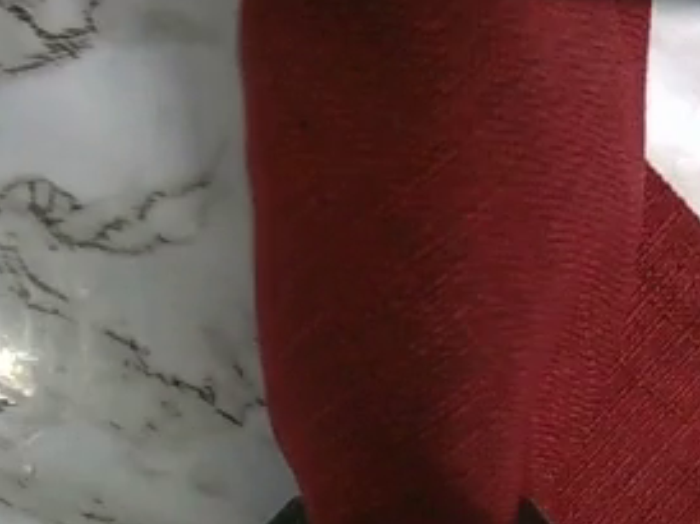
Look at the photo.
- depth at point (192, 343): 5.8 inches
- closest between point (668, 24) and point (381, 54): point (381, 54)
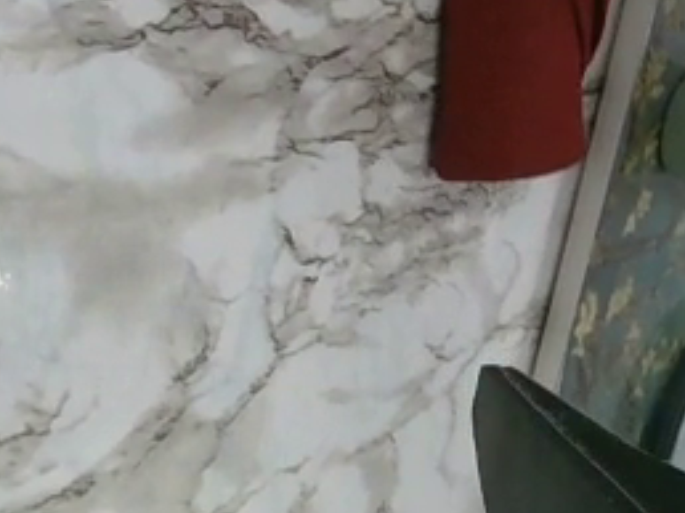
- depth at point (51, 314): 10.4 inches
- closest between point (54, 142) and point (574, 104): point (54, 142)
